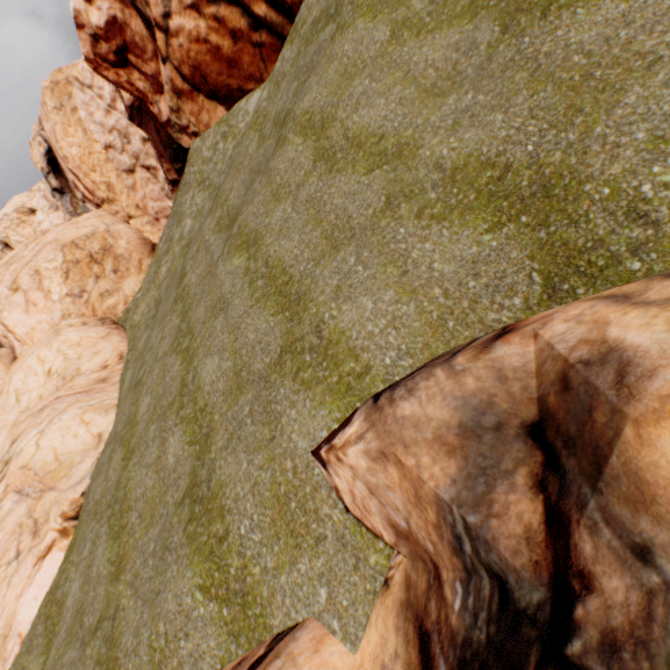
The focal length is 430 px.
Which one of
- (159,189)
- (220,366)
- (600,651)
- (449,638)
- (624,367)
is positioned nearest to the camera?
(600,651)

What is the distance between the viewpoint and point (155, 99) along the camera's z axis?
92.5 ft

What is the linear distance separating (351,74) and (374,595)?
9764 millimetres

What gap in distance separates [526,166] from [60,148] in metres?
77.1

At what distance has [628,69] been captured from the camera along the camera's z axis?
4551 millimetres

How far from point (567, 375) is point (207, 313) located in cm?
918

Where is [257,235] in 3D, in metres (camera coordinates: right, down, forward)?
(-1.88, -2.40, 10.18)

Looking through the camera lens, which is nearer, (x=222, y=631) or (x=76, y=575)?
(x=222, y=631)

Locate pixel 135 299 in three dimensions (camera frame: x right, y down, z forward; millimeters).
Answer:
(-13922, -2509, 29297)

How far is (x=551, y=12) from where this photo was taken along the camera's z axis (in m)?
5.76

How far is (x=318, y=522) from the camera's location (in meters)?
5.43

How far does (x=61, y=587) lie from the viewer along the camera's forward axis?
35.3 ft

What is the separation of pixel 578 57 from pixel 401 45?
4548 mm

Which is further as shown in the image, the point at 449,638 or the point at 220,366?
the point at 220,366

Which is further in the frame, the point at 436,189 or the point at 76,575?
the point at 76,575

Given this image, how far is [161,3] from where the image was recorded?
20771 mm

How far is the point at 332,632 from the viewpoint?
492cm

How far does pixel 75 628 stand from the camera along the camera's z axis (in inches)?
349

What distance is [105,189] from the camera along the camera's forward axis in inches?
2494

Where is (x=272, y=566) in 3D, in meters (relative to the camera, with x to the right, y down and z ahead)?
(-0.81, 2.89, 5.68)

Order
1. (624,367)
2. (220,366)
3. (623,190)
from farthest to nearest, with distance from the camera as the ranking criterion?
(220,366), (623,190), (624,367)

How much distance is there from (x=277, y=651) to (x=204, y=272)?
1064 centimetres

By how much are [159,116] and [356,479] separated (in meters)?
31.9
